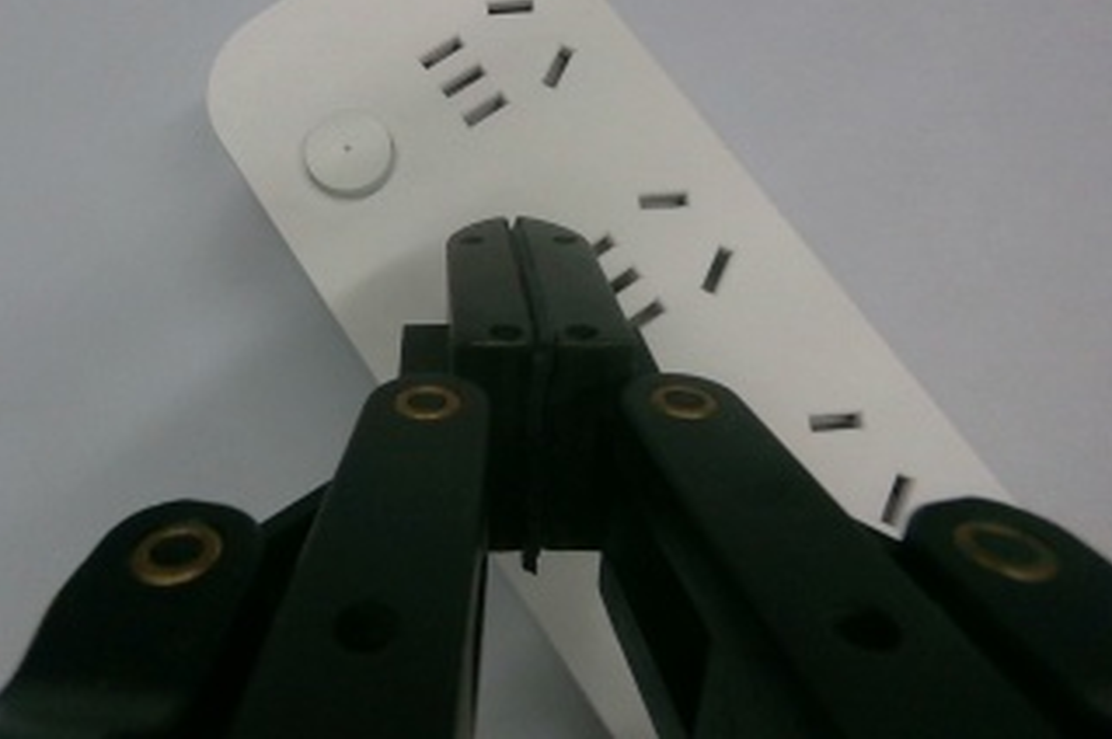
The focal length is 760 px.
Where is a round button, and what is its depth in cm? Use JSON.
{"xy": [346, 144], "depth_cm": 12.1}
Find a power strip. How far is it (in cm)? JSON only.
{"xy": [444, 95], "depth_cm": 12.4}
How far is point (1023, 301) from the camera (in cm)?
14.6
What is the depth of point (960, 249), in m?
0.149
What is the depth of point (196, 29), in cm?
16.3
